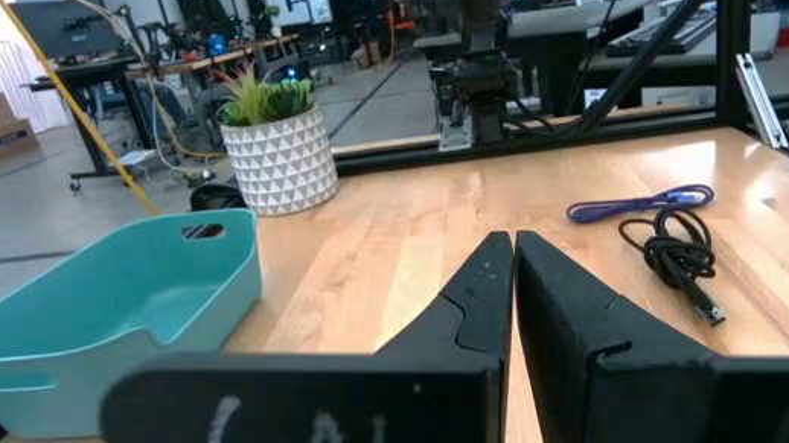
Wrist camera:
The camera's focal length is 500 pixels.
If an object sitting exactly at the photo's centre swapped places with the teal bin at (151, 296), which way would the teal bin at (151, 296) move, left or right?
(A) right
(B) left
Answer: A
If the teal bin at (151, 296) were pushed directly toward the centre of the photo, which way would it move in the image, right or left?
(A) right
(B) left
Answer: A
